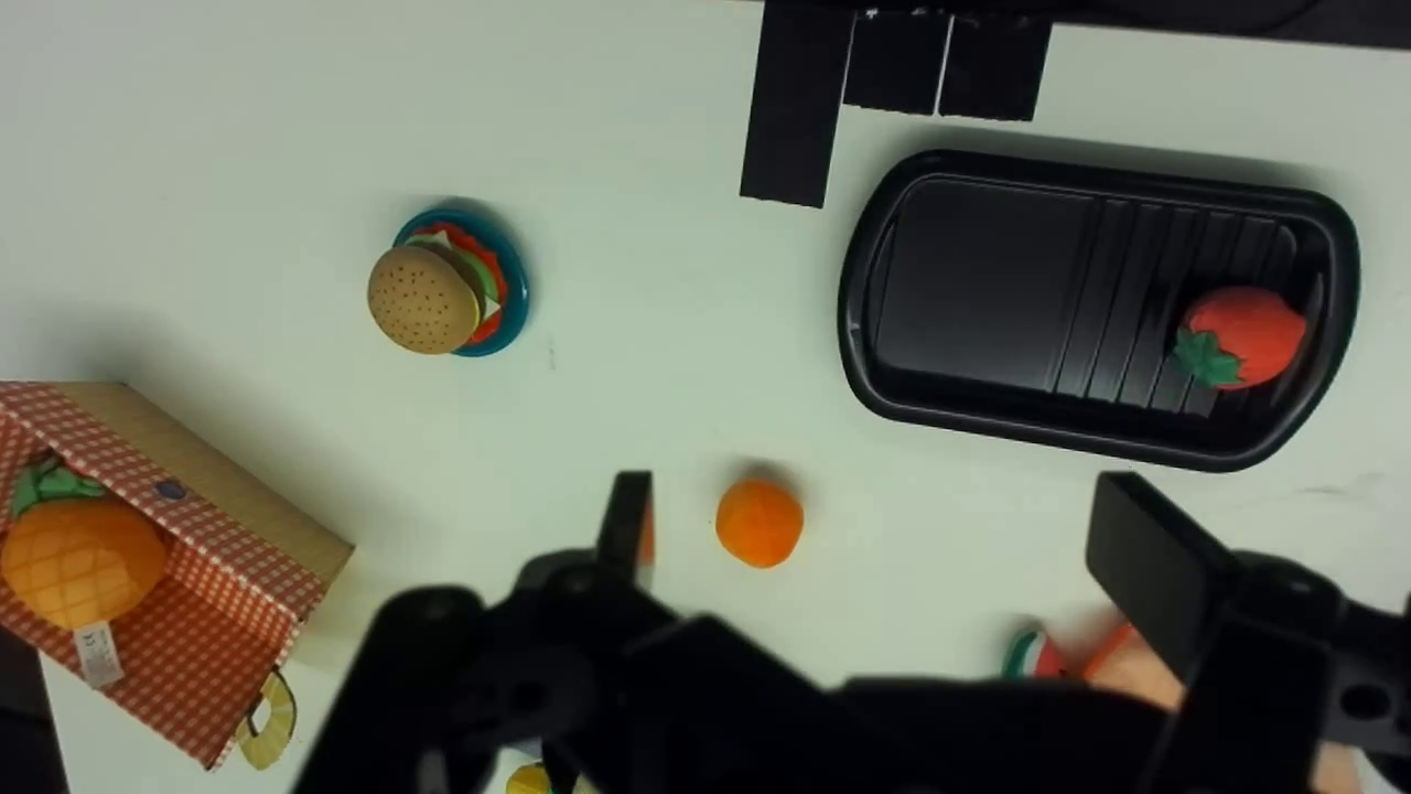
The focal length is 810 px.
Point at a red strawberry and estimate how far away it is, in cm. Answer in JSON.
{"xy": [1246, 335], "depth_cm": 40.3}
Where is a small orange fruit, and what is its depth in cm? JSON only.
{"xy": [760, 523], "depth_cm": 50.6}
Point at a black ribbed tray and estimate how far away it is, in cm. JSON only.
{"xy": [981, 288], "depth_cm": 46.8}
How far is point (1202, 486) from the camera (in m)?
0.48
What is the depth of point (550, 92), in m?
0.48
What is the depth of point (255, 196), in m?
0.55
